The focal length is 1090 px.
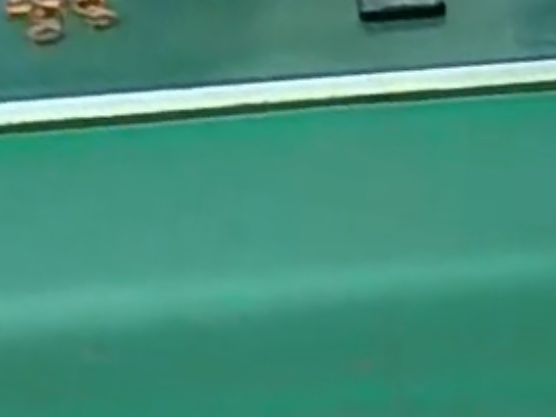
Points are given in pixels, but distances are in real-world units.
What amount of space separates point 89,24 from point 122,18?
2.8cm

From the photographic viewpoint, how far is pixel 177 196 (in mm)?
758

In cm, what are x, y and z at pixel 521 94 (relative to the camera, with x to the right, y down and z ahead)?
(18.7, -8.8, 82.8)

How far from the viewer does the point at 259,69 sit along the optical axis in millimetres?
889

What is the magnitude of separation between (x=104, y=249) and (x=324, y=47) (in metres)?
0.265

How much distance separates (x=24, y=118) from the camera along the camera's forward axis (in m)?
0.867

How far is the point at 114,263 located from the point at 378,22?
0.322m

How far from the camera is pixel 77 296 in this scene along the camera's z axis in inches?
29.76

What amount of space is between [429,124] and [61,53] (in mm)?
320

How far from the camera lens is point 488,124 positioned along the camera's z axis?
2.701ft

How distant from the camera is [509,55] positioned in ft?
2.866

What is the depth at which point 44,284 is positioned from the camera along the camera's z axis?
76.2 centimetres

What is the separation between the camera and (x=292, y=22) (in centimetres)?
93.4

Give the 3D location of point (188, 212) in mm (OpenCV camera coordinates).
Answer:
(-60, 3, 760)

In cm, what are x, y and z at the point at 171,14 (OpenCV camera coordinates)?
(-9.0, -16.7, 96.5)

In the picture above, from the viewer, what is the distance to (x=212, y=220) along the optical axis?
767 mm
